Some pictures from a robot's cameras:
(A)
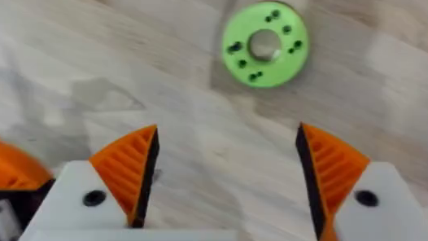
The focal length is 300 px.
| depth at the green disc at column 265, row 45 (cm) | 32.5 |
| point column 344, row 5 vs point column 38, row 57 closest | point column 344, row 5 |
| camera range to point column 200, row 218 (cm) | 44.5 |
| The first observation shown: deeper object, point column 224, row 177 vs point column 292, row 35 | point column 224, row 177 |
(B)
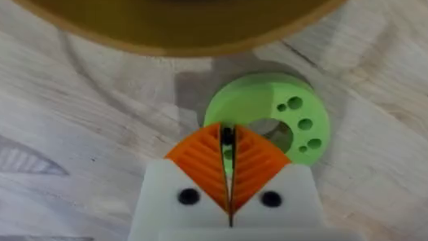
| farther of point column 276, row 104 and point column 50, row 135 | point column 50, row 135 |
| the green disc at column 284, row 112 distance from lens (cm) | 19.3 |
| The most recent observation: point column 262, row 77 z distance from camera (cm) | 19.1 |
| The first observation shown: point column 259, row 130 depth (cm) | 36.8 |
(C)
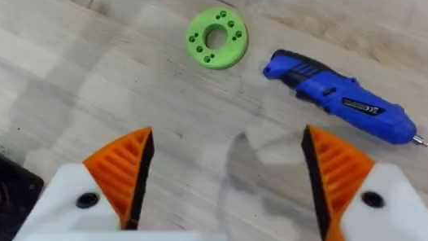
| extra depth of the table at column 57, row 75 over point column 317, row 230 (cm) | 9.5 |
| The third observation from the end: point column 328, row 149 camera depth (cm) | 15.4 |
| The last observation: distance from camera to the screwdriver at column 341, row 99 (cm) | 36.7 |
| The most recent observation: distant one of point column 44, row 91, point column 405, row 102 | point column 44, row 91 |
